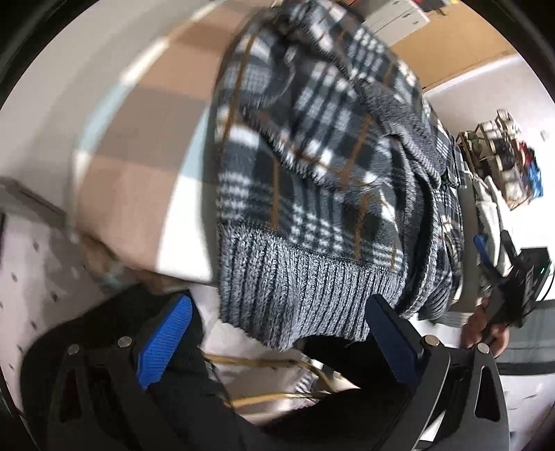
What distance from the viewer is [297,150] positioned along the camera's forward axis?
0.470 feet

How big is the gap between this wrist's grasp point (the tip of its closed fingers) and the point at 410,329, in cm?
8.2

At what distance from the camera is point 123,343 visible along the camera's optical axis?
0.184ft

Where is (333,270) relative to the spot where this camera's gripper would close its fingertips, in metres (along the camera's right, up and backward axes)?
(0.038, 0.010, -0.010)

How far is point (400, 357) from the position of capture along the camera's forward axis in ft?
0.207

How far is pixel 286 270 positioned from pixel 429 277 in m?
0.162

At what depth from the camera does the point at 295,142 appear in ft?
0.469

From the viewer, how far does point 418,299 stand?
0.179 metres

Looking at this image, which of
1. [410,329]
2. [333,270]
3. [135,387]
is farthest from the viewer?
[333,270]

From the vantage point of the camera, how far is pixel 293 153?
0.143 meters

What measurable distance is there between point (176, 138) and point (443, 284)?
1.048ft

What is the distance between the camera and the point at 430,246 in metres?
0.179

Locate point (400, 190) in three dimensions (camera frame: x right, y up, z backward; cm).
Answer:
(12.2, 4.5, -18.5)

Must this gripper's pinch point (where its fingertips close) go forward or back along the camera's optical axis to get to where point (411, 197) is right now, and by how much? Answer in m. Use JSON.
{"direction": "forward", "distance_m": 0.057}

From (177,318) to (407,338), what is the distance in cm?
10.5

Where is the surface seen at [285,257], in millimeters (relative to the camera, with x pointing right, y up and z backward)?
(4, -14, -126)

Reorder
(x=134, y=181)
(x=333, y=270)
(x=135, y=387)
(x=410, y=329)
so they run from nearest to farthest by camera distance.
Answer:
(x=135, y=387)
(x=410, y=329)
(x=134, y=181)
(x=333, y=270)

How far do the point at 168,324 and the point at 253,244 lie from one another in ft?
0.208

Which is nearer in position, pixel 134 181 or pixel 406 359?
pixel 406 359

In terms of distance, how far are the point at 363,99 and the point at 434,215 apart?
145 mm

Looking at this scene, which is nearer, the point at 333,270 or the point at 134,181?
the point at 134,181

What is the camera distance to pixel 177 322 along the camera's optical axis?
3.61 inches

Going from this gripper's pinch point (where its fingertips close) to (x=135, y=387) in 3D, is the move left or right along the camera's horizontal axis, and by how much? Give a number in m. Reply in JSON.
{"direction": "left", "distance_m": 0.042}

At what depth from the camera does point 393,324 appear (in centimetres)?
7.4

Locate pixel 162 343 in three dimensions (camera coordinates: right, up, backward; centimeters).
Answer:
(-4.9, -4.6, -7.1)
